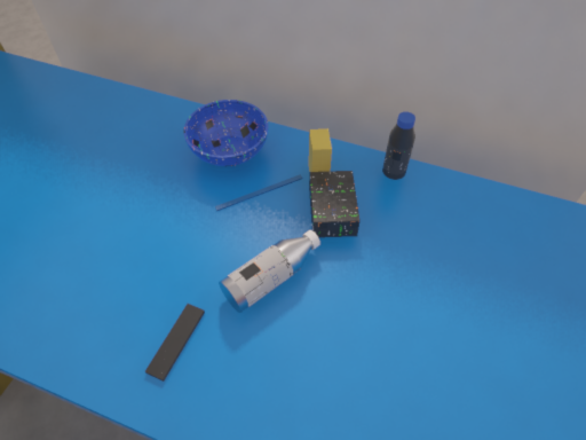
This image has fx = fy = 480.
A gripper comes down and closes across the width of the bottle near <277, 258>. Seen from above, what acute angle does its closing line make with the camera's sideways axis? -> 51 degrees.
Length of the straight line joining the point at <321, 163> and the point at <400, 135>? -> 0.146 m.
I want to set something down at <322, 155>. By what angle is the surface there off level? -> 88 degrees.
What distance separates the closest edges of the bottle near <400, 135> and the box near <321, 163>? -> 0.107 m.
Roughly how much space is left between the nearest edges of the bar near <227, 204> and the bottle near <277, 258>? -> 0.135 m.
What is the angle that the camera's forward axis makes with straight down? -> 37 degrees.
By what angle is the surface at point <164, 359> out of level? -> 0 degrees.
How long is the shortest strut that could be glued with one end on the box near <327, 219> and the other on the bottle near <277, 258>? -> 0.012 m.
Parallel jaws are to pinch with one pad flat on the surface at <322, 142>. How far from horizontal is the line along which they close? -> 90 degrees.
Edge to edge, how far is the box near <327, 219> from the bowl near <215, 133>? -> 0.107 m.
